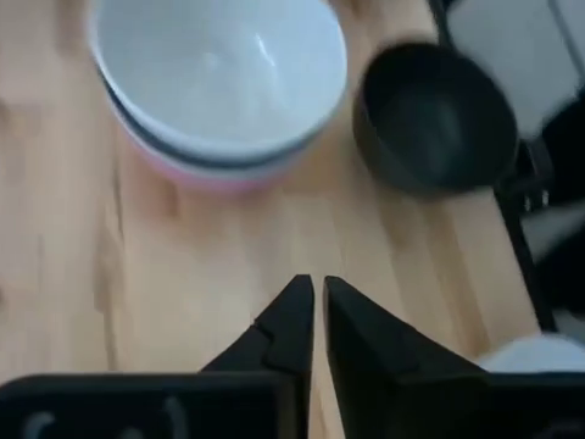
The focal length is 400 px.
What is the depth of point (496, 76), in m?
1.61
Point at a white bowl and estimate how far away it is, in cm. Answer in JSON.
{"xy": [223, 68], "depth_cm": 29.3}
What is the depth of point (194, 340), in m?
0.29
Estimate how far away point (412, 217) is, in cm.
37.5
